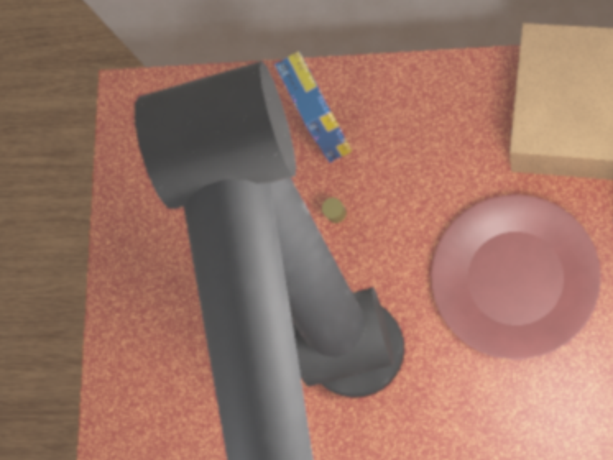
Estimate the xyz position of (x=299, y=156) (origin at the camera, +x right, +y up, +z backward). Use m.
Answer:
(-0.009, 0.108, -1.619)

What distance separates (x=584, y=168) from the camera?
4.865 ft

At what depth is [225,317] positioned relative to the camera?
0.967 metres

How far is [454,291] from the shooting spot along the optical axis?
4.979 ft

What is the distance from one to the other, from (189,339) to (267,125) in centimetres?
72.9

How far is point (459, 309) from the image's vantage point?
1509 millimetres

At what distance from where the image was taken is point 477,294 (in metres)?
1.517

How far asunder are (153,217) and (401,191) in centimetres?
37.1

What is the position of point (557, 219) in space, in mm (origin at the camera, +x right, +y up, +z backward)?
(348, 15, -1507)

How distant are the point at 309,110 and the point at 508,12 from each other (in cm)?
45.3

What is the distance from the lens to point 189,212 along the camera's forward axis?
0.963m

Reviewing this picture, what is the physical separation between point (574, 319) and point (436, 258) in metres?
0.206

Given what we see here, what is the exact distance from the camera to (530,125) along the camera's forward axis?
146.1 cm

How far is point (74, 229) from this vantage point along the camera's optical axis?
2529mm
